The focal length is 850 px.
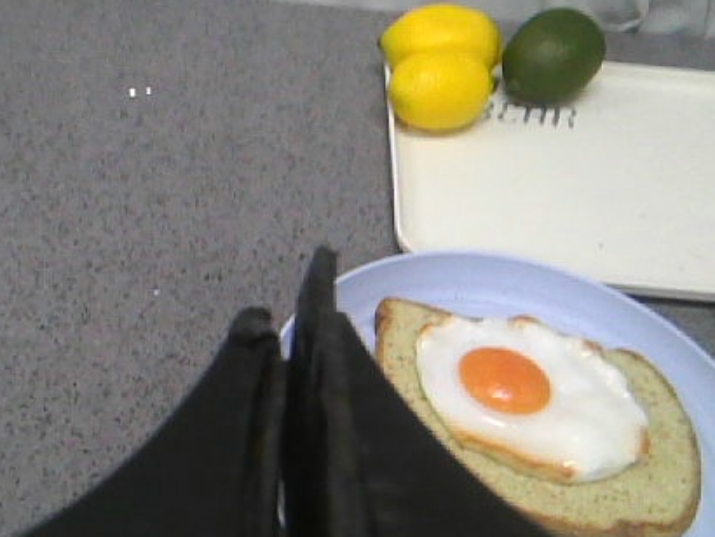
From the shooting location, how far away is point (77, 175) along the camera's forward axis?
0.524 metres

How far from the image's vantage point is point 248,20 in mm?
708

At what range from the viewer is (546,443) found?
0.373m

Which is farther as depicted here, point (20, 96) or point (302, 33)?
point (302, 33)

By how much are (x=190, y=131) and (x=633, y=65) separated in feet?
1.202

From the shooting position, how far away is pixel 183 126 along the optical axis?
1.889 feet

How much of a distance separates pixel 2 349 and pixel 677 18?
0.636 meters

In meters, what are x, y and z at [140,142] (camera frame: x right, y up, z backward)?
(-0.144, 0.084, -0.556)

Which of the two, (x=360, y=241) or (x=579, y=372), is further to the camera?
(x=360, y=241)

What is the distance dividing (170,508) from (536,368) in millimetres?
342

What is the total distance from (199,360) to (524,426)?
15.8 centimetres

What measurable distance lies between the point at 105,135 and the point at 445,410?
31.0cm

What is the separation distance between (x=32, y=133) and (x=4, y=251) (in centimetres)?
11.8

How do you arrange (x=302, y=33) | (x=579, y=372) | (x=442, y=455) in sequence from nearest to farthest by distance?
(x=442, y=455) < (x=579, y=372) < (x=302, y=33)

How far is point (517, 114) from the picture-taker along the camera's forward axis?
632 millimetres

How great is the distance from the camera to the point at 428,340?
41.2cm

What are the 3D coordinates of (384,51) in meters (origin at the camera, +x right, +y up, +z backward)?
(0.021, 0.163, -0.631)

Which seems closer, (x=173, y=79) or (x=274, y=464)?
(x=274, y=464)

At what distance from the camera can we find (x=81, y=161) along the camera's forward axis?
1.754 feet

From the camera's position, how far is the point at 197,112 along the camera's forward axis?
0.590 meters

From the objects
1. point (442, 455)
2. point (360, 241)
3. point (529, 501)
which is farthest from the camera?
point (360, 241)

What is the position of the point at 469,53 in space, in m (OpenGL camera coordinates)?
(0.079, 0.150, -0.591)

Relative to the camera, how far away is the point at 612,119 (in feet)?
2.109
